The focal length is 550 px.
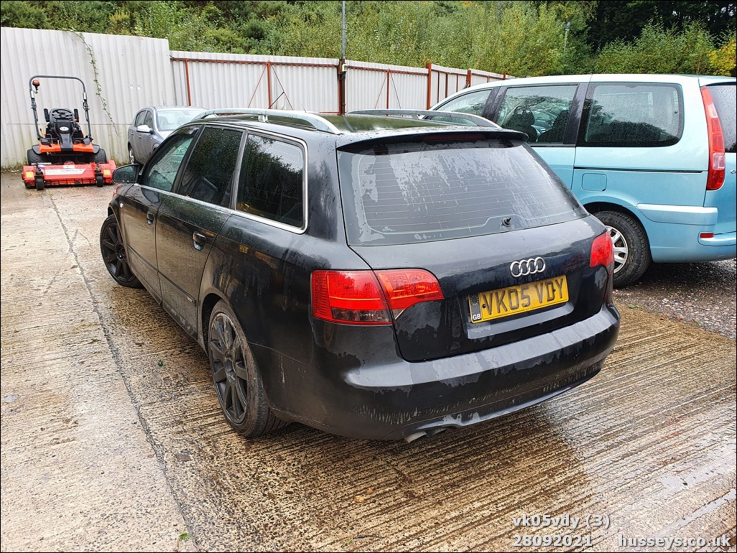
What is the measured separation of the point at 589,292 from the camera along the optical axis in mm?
2691

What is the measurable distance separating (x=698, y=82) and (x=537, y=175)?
119 inches

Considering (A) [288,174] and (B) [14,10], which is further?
(B) [14,10]

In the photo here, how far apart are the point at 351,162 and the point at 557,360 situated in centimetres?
128

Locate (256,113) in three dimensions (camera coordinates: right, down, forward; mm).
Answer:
(-694, -1012, 3432)

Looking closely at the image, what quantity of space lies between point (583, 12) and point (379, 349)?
3870 cm

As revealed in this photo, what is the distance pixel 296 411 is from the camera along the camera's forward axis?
7.97ft

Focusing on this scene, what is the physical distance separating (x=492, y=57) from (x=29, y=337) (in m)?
25.4

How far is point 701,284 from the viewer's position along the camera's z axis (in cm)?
543

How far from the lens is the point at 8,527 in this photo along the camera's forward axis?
2066 mm

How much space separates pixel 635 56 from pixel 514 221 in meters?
28.3

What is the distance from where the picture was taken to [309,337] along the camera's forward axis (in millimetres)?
2244

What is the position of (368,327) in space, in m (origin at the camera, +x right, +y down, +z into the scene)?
(0.00, 0.20, 2.14)

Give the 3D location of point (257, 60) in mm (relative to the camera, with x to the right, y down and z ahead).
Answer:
(-2951, -5748, 14734)

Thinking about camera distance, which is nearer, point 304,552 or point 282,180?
point 304,552

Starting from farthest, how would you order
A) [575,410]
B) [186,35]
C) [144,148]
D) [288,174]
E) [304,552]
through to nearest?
[186,35] > [144,148] > [575,410] > [288,174] > [304,552]

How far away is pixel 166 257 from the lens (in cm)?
359

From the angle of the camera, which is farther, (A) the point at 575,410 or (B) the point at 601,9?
(B) the point at 601,9

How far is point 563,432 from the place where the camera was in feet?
9.81

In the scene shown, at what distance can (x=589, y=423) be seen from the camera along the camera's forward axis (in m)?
3.07

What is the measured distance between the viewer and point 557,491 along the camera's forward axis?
8.29 ft

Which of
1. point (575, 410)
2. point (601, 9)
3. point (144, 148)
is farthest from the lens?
point (601, 9)

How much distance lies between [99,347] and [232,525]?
204cm
